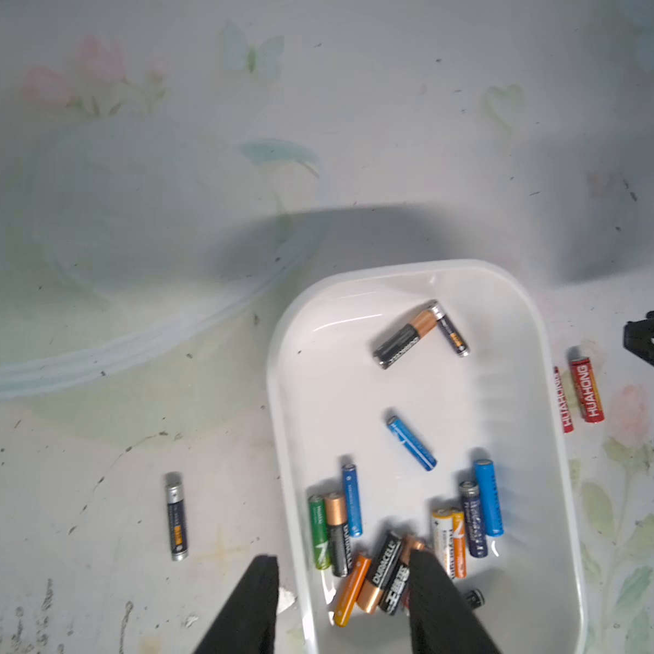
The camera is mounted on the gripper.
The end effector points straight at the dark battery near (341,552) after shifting 0 centimeters to the left and 13 centimeters down.
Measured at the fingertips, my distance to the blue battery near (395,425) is 16 centimeters.
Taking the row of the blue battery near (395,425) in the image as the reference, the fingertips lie below it.
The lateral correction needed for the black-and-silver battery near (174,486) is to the left.
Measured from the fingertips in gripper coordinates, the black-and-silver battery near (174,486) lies 10 centimeters to the left, 8 centimeters down and 10 centimeters forward.
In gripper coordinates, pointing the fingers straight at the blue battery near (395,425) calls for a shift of 3 centimeters to the right and 7 centimeters down.
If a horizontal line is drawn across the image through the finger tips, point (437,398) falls above it.
